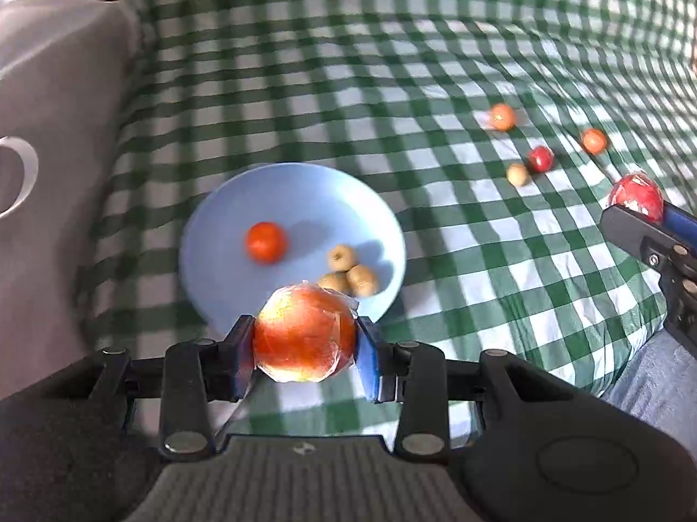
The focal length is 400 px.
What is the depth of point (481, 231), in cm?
39.7
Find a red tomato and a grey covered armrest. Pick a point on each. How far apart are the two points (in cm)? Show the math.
Red tomato: pixel (266, 240), depth ≈ 35.3 cm
Grey covered armrest: pixel (20, 110), depth ≈ 28.4 cm
Offset in the image plane ≈ 25.1 cm
Depth offset = 35.3 − 28.4 = 6.9 cm
Total distance = √(offset in the image plane² + depth offset²) = √(25.1² + 6.9²) = 26.0 cm
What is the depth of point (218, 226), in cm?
37.7
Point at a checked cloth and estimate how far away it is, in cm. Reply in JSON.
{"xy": [372, 55], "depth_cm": 56.7}
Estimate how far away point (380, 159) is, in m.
0.46
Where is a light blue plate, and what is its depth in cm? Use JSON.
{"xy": [222, 218], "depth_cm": 38.2}
